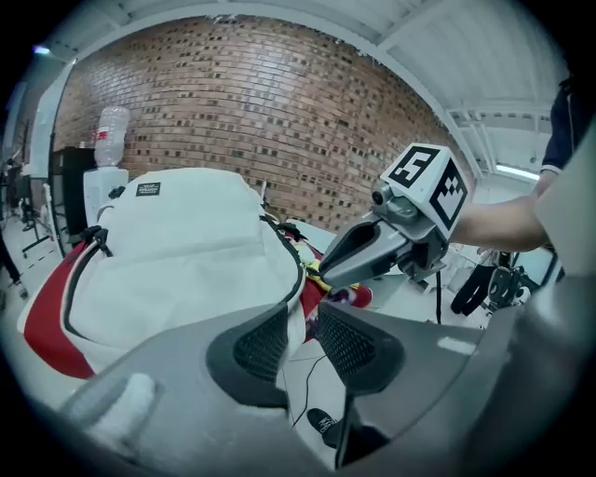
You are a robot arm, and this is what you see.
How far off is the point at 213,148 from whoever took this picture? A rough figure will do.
0.82 meters.
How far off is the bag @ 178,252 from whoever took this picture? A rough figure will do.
0.14 meters.
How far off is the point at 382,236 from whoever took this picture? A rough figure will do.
0.15 meters.
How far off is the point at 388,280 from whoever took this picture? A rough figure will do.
1.02 meters.
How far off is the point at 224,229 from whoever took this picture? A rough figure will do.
0.19 meters.
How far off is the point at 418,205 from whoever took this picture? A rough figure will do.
0.11 meters.
